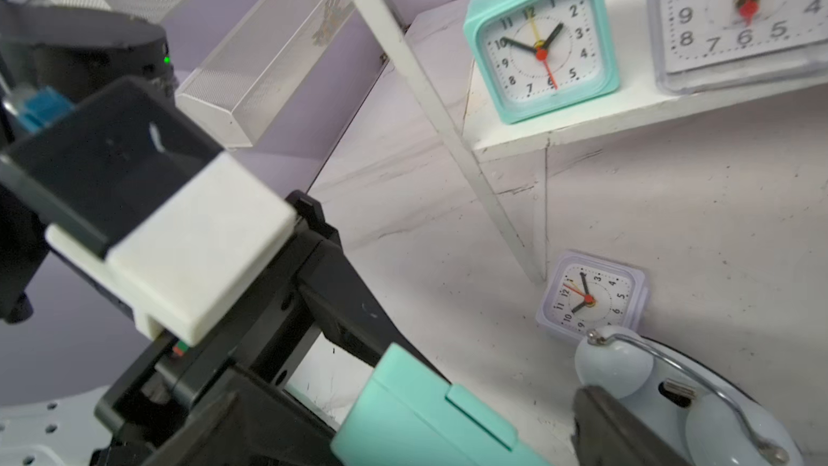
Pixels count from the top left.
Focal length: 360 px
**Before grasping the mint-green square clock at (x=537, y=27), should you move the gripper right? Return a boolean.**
true

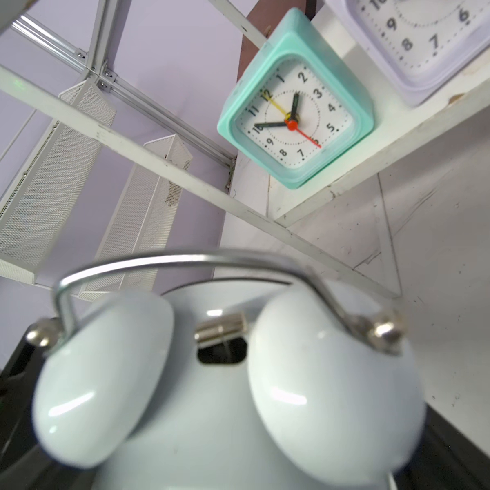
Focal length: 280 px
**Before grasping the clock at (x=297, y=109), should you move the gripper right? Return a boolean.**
true

